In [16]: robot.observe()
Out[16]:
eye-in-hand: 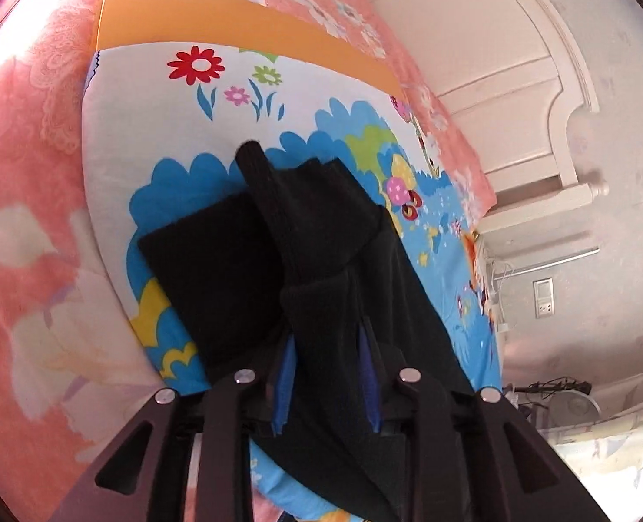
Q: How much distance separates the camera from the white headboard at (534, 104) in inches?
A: 20.9 inches
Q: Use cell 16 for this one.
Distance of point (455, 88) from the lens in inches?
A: 26.4 inches
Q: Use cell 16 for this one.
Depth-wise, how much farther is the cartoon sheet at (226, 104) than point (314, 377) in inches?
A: 0.9 inches
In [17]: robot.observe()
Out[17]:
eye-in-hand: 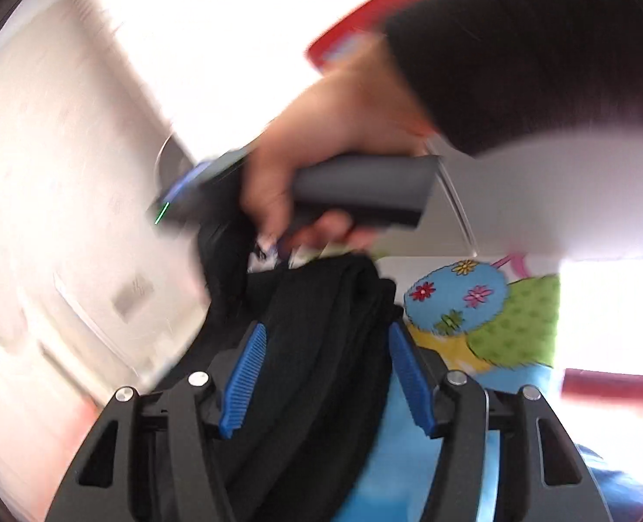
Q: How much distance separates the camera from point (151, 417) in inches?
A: 2.3 inches
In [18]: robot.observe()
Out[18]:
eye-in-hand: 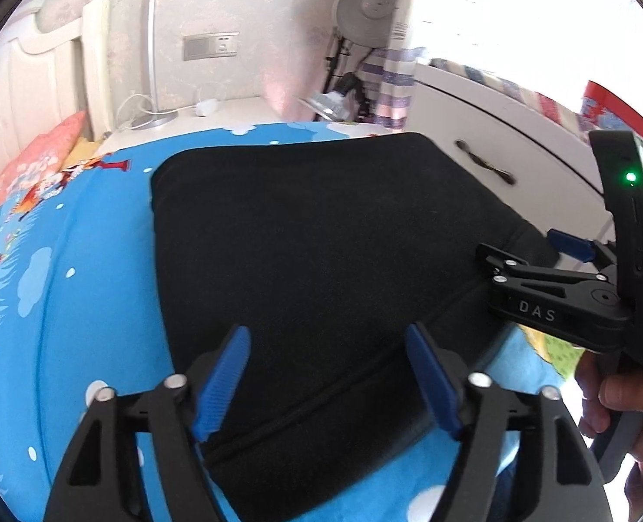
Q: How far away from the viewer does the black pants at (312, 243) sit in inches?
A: 6.2 inches
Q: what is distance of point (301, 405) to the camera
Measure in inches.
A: 3.9 inches
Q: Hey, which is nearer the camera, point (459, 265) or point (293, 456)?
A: point (293, 456)
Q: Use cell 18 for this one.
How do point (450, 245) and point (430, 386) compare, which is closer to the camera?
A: point (430, 386)
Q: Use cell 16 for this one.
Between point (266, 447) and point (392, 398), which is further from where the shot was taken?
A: point (266, 447)
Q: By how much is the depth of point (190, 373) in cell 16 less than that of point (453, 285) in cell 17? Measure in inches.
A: 3.5 inches
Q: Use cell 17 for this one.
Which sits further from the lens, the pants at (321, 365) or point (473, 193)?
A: point (473, 193)
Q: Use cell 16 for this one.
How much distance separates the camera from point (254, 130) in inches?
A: 6.3 inches
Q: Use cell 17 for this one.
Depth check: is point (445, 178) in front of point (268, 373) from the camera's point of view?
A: no
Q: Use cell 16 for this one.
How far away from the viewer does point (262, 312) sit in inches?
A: 5.2 inches
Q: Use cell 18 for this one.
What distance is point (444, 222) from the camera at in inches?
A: 7.1 inches
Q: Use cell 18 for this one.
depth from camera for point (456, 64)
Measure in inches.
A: 12.3 inches
